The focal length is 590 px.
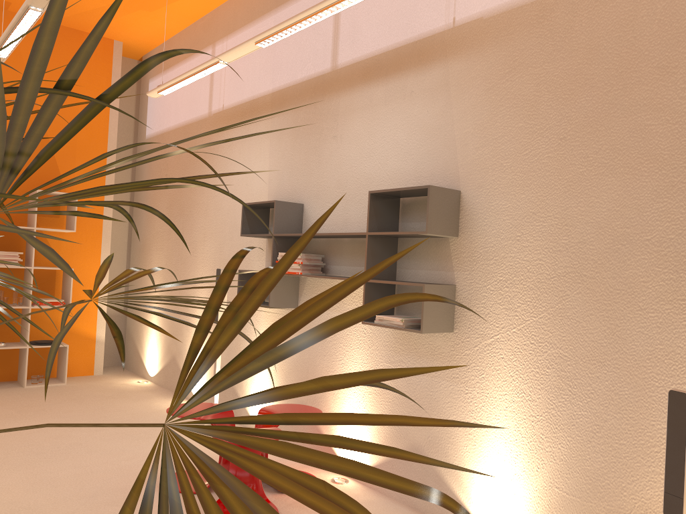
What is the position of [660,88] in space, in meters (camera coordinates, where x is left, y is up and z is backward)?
(-1.33, 0.71, -2.50)

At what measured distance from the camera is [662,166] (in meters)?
2.48

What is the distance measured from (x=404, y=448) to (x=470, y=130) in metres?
1.89

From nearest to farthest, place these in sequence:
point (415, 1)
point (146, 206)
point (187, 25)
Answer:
point (146, 206) → point (415, 1) → point (187, 25)

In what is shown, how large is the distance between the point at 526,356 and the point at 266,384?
242cm

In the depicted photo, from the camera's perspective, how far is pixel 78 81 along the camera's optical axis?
6587 mm

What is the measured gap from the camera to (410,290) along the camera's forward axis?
3569 millimetres

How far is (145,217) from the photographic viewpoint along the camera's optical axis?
22.9 feet

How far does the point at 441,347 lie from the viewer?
335 centimetres

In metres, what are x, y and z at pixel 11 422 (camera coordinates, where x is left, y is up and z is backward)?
(2.65, -1.33, -4.75)

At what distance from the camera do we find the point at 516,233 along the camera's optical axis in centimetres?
301

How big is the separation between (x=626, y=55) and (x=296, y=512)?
9.36ft

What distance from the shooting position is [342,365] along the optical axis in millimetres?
4028

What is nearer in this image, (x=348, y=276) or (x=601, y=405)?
(x=601, y=405)

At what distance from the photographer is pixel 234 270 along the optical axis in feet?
4.16

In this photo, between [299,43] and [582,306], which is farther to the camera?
[299,43]

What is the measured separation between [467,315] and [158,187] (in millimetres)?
2174

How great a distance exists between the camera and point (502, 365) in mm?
3035

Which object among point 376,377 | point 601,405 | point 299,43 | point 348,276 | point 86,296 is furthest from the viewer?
point 86,296

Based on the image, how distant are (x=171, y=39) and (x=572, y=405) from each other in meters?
5.83

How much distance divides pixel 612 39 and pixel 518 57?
0.50m

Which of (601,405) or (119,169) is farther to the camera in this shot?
(601,405)

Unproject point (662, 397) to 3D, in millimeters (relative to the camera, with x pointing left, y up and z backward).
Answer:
(-1305, -576, -2428)
